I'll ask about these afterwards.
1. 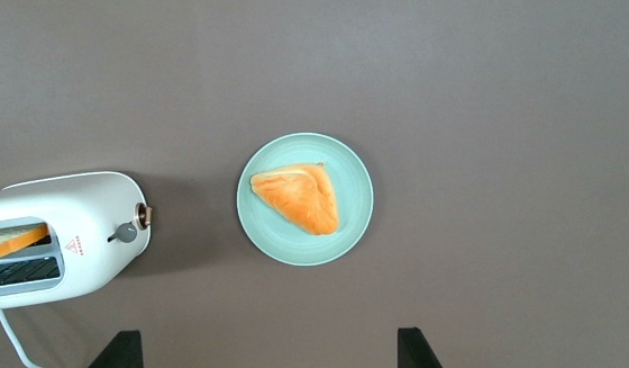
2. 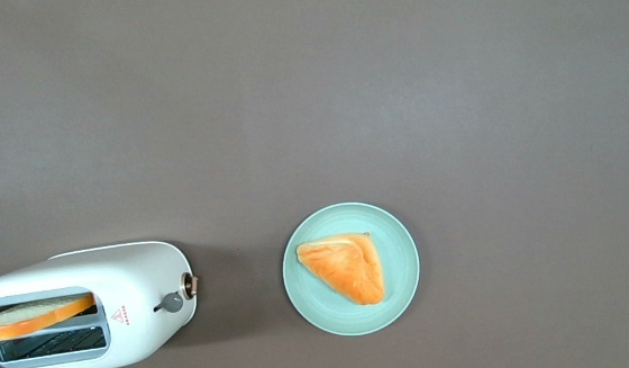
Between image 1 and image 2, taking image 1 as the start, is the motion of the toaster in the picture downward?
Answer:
yes
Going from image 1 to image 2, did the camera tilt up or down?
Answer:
up
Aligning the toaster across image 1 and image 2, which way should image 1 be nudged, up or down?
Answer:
down
